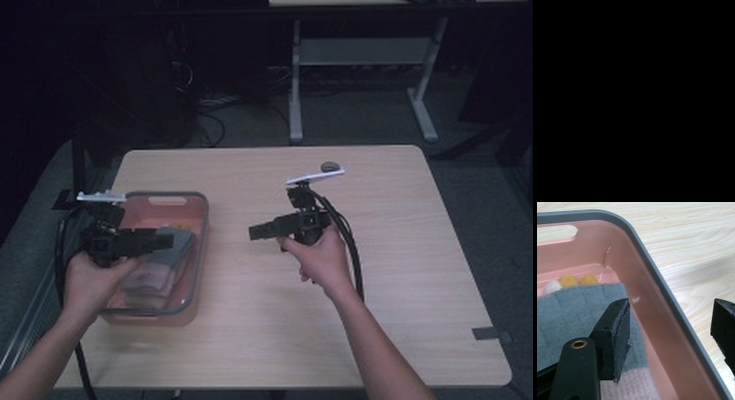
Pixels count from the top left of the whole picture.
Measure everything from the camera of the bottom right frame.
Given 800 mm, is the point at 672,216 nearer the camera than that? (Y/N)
Y
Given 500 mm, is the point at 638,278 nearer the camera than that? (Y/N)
Y
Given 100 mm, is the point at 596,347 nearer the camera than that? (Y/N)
Y
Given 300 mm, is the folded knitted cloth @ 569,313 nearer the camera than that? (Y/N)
Y
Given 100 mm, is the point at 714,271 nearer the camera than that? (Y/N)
N
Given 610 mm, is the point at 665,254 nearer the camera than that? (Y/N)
Y
